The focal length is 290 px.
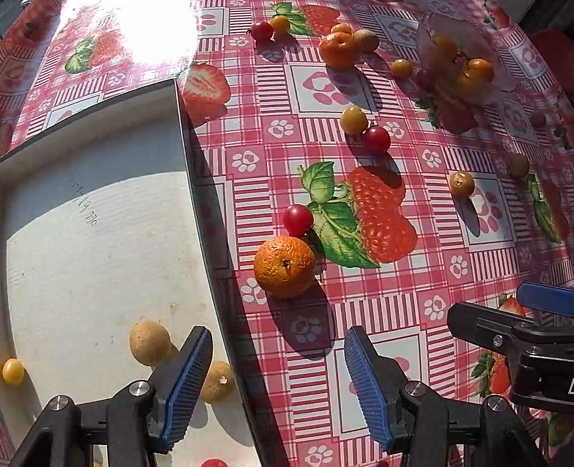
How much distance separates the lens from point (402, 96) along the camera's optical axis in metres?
0.242

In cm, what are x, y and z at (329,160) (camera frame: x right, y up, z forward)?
(3.2, 5.5, 21.2)

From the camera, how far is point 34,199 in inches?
7.08

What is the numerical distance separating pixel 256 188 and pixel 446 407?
0.174 m

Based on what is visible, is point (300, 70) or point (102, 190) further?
point (300, 70)

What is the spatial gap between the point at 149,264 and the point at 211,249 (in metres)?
0.044

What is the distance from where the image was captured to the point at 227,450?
15.0 cm

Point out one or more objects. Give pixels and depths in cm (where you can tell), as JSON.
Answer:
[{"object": "white tray", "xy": [87, 199], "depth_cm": 18.4}, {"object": "orange mandarin", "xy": [284, 265], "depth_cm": 15.9}, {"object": "yellow berry", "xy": [13, 370]}]

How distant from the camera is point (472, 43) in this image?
24.9 centimetres

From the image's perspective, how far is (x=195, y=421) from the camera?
0.153 m

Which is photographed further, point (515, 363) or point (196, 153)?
point (196, 153)

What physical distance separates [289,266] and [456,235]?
0.471 ft

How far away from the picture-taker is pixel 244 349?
0.172 m

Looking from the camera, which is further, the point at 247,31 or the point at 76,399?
the point at 247,31

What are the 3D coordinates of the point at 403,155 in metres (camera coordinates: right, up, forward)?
(0.096, 0.066, 0.221)

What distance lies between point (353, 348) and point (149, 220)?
15.6 cm

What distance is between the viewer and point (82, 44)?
24.1 cm

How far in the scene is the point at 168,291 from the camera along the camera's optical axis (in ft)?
0.570
